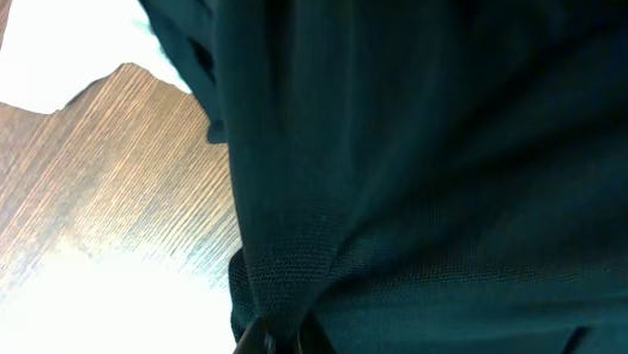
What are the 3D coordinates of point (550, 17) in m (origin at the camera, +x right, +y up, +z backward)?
(0.138, 0.093, -0.235)

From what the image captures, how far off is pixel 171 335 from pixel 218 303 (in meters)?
0.049

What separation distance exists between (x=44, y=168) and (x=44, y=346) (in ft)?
0.504

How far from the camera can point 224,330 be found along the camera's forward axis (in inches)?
11.28

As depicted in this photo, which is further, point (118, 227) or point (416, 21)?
point (118, 227)

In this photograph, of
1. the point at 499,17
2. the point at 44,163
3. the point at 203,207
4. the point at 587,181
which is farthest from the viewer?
the point at 44,163

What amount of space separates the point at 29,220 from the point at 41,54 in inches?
5.46

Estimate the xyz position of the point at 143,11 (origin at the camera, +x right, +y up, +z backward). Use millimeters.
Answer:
(-125, 121, -277)

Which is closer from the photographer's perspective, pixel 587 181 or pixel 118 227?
pixel 587 181

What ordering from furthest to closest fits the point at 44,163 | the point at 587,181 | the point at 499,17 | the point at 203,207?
the point at 44,163 > the point at 203,207 > the point at 499,17 > the point at 587,181

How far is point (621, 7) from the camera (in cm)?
23.0

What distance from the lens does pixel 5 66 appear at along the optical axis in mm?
309

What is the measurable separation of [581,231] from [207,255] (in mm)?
233

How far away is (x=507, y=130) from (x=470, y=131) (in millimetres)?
20

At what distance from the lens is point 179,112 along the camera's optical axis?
0.940 ft

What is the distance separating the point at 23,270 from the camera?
0.319m

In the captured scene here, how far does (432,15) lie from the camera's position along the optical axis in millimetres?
228

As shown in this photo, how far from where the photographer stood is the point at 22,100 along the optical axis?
0.309m

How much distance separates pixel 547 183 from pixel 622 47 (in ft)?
0.291

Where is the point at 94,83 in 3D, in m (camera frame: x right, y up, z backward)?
(-0.175, 0.075, -0.299)

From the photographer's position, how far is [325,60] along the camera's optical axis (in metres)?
0.192

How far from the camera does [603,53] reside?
225 mm

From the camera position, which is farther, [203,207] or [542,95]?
[203,207]
